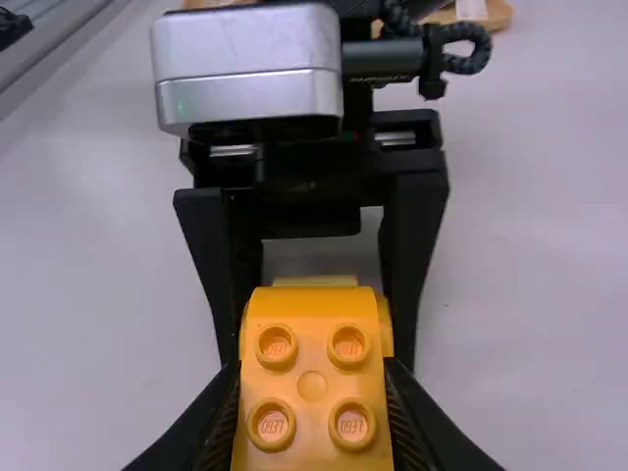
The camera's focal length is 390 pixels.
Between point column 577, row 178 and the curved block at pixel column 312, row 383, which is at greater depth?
Point column 577, row 178.

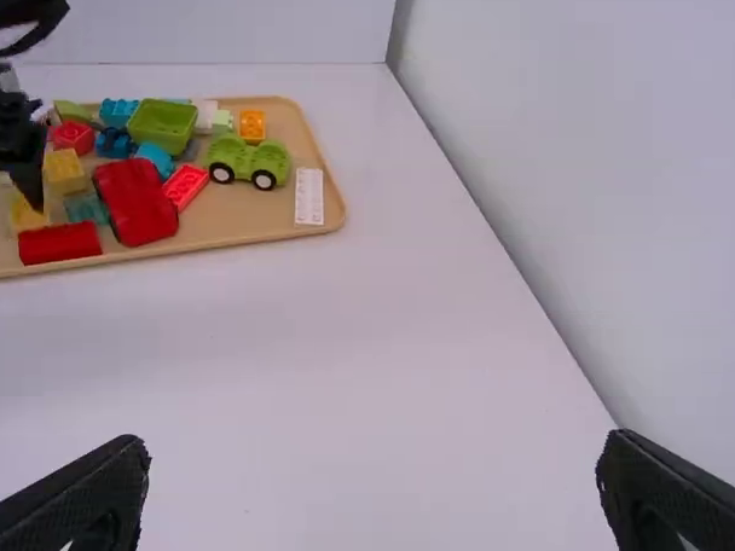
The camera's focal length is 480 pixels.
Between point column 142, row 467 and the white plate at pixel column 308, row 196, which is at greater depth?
The white plate at pixel column 308, row 196.

